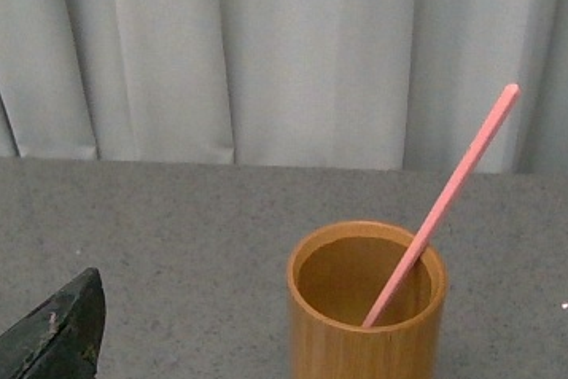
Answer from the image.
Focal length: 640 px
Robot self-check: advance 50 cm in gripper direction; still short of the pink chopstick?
No.
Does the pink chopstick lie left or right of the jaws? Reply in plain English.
Right, no doubt.
